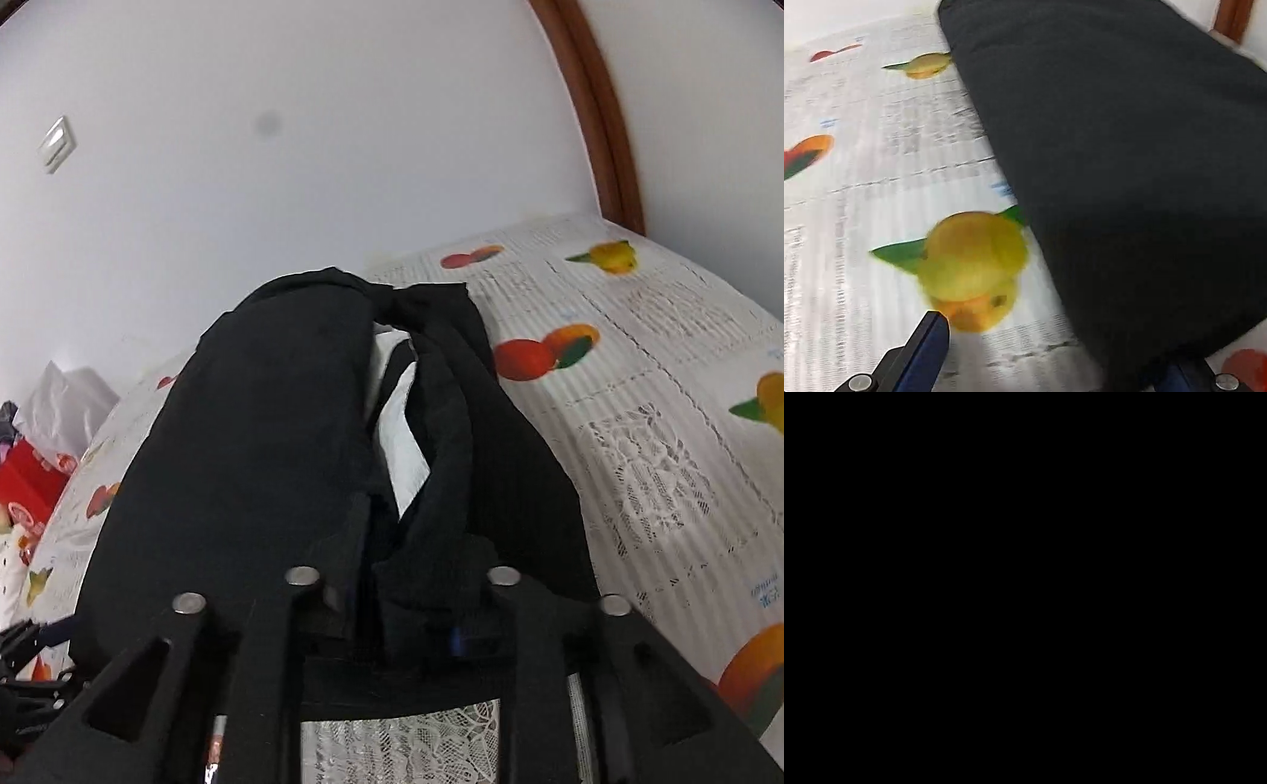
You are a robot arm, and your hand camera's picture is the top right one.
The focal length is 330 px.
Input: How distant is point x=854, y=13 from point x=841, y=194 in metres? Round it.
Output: 0.38
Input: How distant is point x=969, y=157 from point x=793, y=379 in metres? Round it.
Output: 0.15
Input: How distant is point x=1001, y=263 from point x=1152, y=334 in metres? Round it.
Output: 0.07
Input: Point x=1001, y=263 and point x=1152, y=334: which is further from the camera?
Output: point x=1001, y=263
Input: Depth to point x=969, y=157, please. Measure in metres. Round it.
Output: 0.19
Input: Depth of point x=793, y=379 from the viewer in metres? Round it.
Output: 0.09
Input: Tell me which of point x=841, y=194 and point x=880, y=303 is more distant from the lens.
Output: point x=841, y=194
